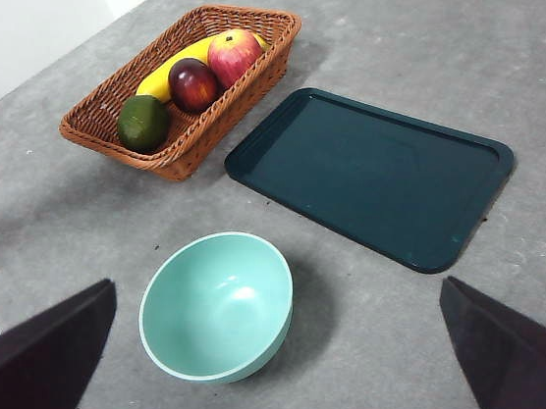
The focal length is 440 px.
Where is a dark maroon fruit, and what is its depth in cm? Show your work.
Position in the image: (193, 84)
Edges: (174, 102), (209, 68)
Span in the image = √((209 - 174)² + (102 - 68)²) = 49 px
Physical span ≈ 6.1 cm
Depth = focal length · physical span / span in the image = 440 · 6.1 / 49 = 54.8 cm
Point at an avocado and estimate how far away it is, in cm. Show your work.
Position in the image: (143, 122)
Edges: (117, 124), (169, 124)
Span in the image = 169 - 117 = 52 px
Physical span ≈ 5.9 cm
Depth = focal length · physical span / span in the image = 440 · 5.9 / 52 = 49.9 cm
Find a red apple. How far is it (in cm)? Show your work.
Position in the image: (236, 55)
Edges: (213, 71), (252, 32)
Span in the image = √((252 - 213)² + (71 - 32)²) = 55 px
Physical span ≈ 6.8 cm
Depth = focal length · physical span / span in the image = 440 · 6.8 / 55 = 54.4 cm
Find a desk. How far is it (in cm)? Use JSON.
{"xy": [398, 11], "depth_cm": 64.8}
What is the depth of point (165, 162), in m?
0.45
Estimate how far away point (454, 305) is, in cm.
11.3
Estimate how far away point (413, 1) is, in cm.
65.5
